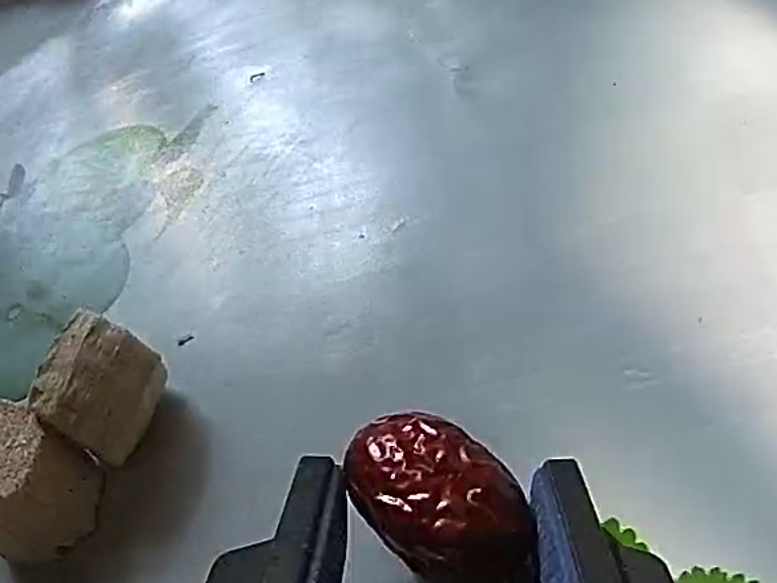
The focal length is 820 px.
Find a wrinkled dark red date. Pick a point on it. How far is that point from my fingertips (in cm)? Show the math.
Where the fingertips would meet: at (435, 494), depth ≈ 12.9 cm
Wrinkled dark red date: at (437, 517), depth ≈ 11.3 cm
Forward = object depth − fingertip depth = 11.3 − 12.9 = -1.6 cm
Right of the fingertips ≈ 0.0 cm
Down from the fingertips ≈ -0.1 cm
Straight-line distance = √(forward² + right² + down²) = √((-1.6)² + 0.0² + (-0.1)²) = 1.6 cm
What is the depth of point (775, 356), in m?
0.133
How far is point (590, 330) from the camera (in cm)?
14.7
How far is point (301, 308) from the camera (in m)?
0.169
